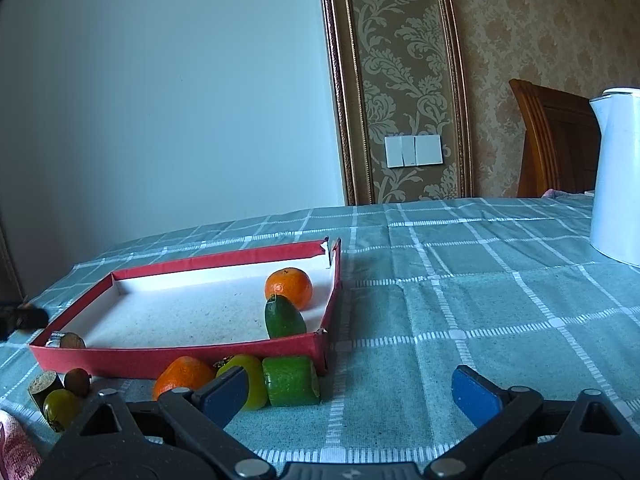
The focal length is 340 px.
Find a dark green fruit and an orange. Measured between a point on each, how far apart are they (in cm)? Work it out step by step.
Dark green fruit: pixel (283, 319), depth ≈ 25.3 cm
Orange: pixel (291, 283), depth ≈ 29.6 cm
Offset in the image plane ≈ 2.9 cm
Depth offset = 29.6 - 25.3 = 4.3 cm
Distance = sqrt(offset in the image plane^2 + depth offset^2) = sqrt(2.9^2 + 4.3^2) = 5.2 cm
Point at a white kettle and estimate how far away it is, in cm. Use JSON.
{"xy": [625, 206], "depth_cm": 30.8}
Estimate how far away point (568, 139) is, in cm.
92.7
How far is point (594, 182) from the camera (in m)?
1.001
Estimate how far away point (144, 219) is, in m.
0.855
